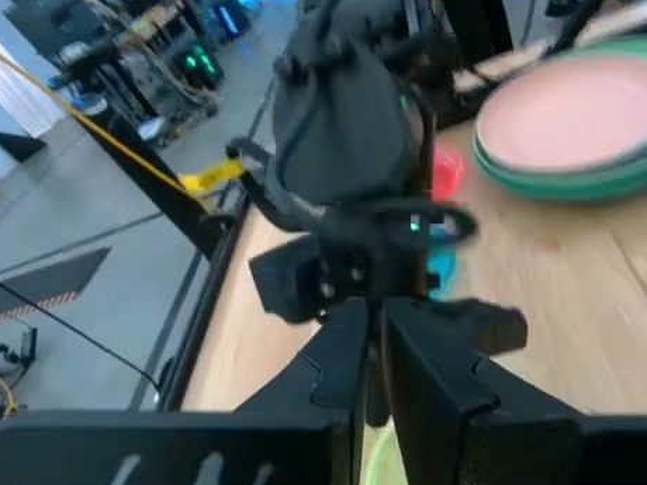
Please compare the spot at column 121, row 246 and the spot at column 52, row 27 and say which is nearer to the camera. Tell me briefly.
The spot at column 121, row 246 is nearer the lens.
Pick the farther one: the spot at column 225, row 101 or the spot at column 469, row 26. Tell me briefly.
The spot at column 225, row 101.
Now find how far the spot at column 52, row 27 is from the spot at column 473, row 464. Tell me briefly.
Best guess: 6.00 m.
